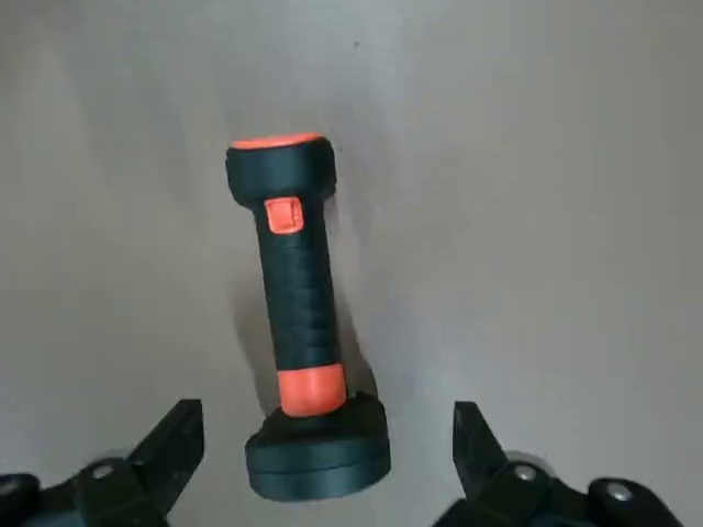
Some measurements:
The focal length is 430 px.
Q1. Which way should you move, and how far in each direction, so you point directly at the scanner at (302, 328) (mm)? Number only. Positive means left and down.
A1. [15, -19]

